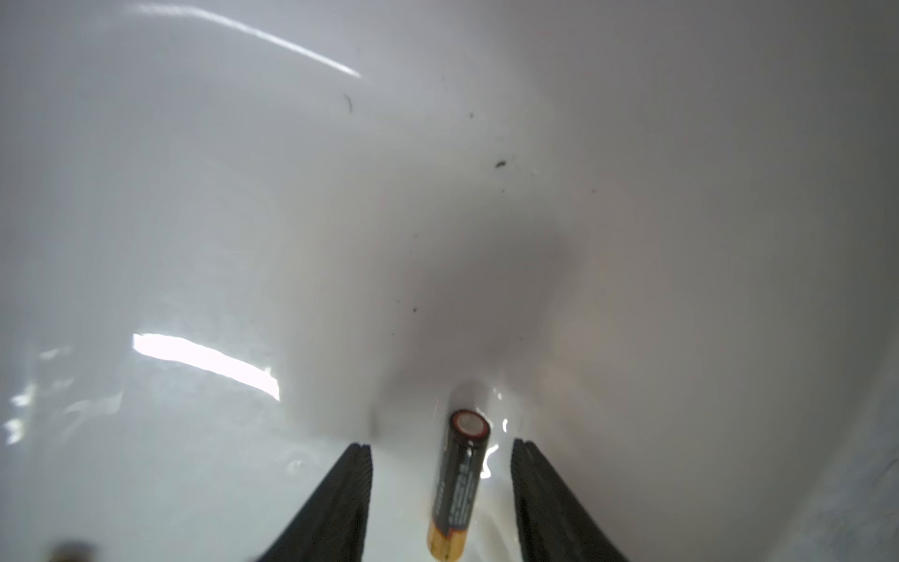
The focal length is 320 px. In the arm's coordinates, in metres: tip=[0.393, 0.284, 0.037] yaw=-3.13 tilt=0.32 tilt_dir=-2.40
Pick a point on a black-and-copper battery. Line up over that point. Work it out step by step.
Black-and-copper battery: at (466, 438)
Where the gripper would land: (436, 429)
Error right in the picture: about 0.008 m
Error up in the picture: about 0.001 m
Picture right, in the arm's axes = (cos(yaw), sin(yaw)) = (cos(-3.13), sin(-3.13)) = (-1.000, -0.012)
Picture up, in the arm's axes = (-sin(yaw), cos(yaw)) = (0.012, -1.000)
Move = error right * picture right + error up * picture up = 0.008 * (-1.000, -0.012) + 0.001 * (0.012, -1.000) = (-0.008, -0.001) m
Goal = tip + move = (0.393, 0.284) + (-0.008, -0.001) = (0.385, 0.283) m
Distance to move = sqrt((-0.008)^2 + (-0.001)^2) = 0.008 m
Lined up already (within 0.02 m)? 0.008 < 0.02, so yes
